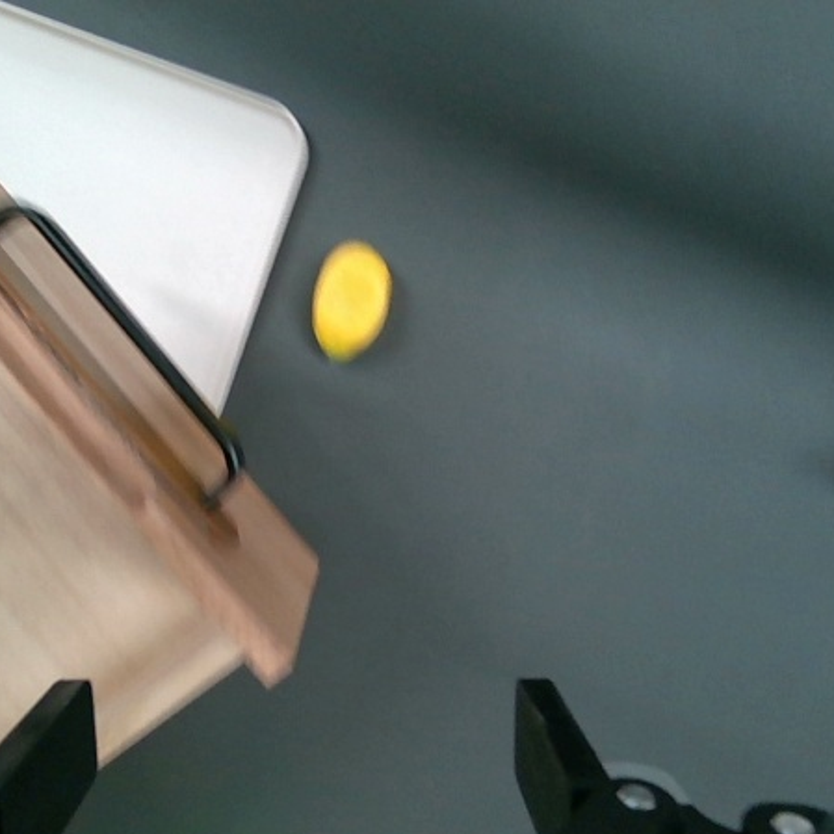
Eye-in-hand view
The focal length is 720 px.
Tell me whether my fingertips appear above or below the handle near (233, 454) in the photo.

Below

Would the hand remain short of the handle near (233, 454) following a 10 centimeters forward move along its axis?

Yes

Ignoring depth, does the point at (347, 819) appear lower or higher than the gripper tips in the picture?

Lower

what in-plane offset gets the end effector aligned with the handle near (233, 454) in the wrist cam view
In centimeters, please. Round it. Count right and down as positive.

(-4, -3)

